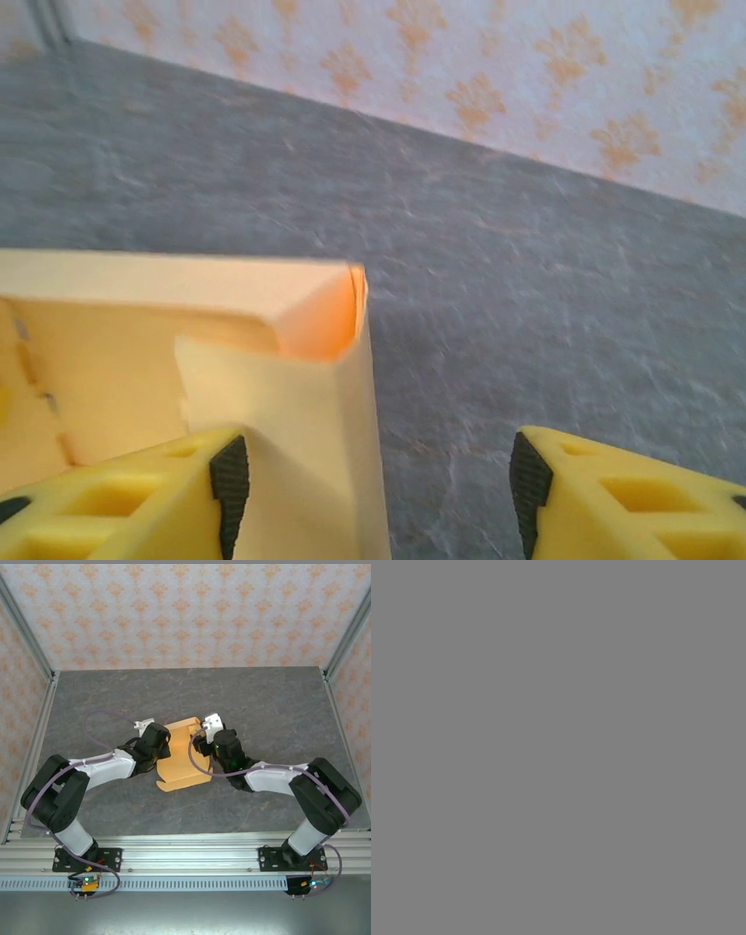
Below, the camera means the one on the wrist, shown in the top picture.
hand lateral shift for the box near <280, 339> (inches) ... 0.8 left
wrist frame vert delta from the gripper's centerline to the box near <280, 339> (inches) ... 0.8 up
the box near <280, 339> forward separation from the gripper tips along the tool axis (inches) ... 0.4
